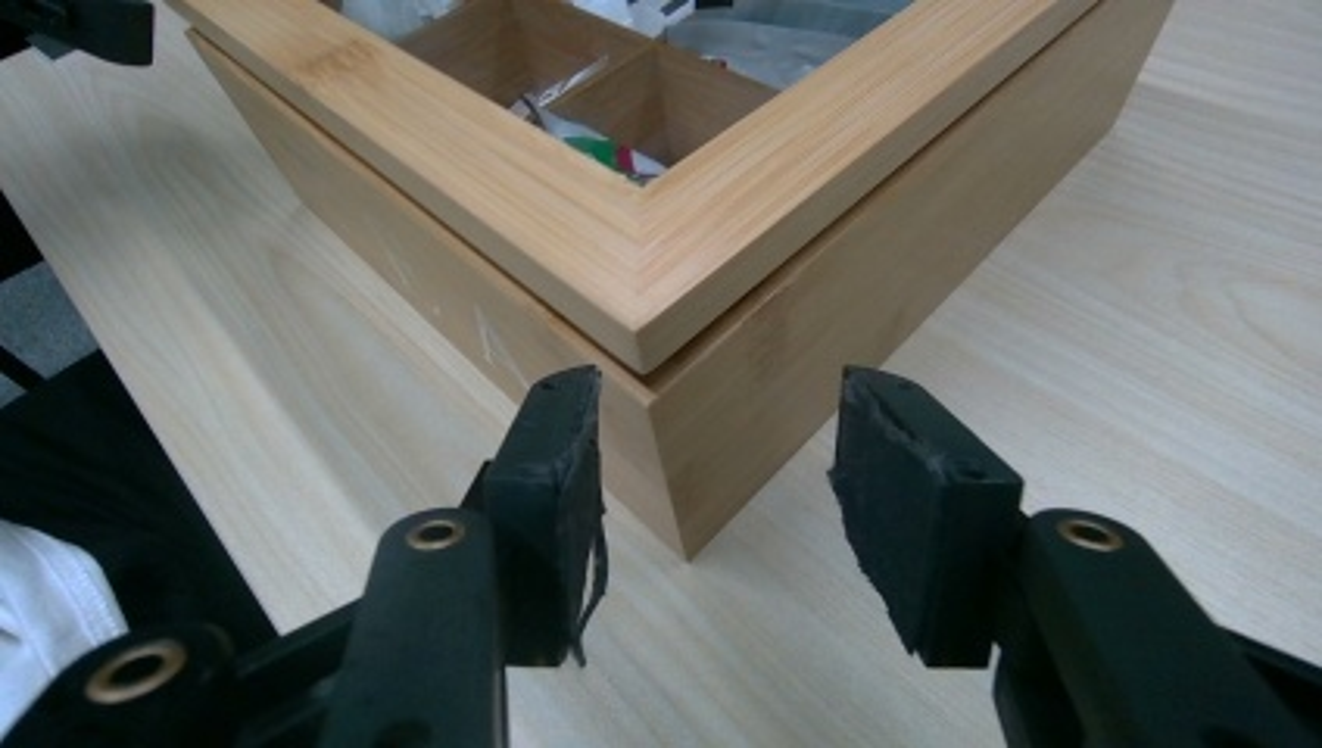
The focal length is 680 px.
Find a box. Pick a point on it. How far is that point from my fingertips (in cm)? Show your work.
Where the fingertips would meet: pixel (713, 412), depth ≈ 11.2 cm
Box: pixel (746, 272), depth ≈ 11.1 cm
Ahead = object depth - fingertip depth = 11.1 - 11.2 = -0.1 cm
Right of the fingertips ≈ 0.5 cm
Down from the fingertips ≈ -2.3 cm
Distance = √(ahead² + right² + down²) = √((-0.1)² + 0.5² + (-2.3)²) = 2.4 cm
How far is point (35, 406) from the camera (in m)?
0.310
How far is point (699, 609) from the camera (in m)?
0.166
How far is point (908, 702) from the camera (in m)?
0.149
